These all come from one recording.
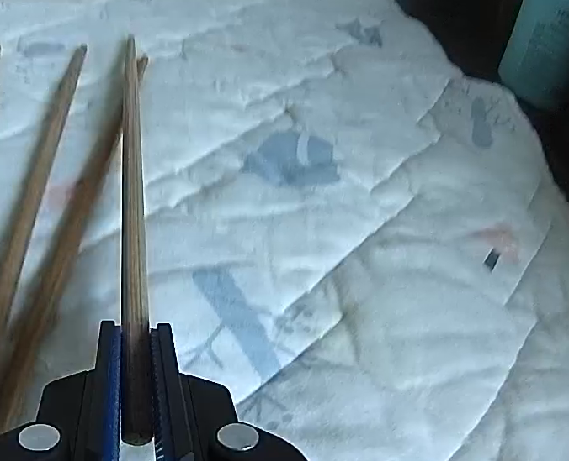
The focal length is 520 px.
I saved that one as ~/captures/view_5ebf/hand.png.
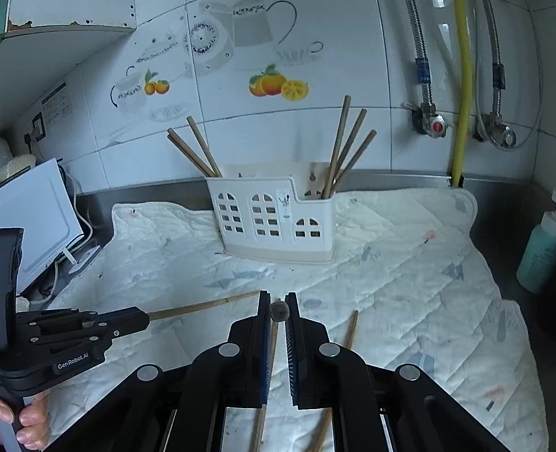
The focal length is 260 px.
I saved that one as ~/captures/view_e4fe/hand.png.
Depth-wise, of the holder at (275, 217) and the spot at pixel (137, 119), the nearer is the holder at (275, 217).
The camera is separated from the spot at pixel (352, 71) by 35cm.
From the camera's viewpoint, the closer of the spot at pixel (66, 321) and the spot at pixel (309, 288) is the spot at pixel (66, 321).
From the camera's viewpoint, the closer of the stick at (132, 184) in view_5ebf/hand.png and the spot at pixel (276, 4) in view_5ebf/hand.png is the stick at (132, 184) in view_5ebf/hand.png.
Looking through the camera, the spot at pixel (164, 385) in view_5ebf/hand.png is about 9cm away.
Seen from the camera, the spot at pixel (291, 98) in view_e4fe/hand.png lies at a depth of 40cm.
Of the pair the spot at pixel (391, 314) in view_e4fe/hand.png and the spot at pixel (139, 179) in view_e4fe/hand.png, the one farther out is the spot at pixel (139, 179) in view_e4fe/hand.png.
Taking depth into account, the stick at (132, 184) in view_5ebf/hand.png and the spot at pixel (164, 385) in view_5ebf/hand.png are 10cm apart.
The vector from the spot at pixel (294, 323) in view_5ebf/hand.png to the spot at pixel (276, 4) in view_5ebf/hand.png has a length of 28cm.
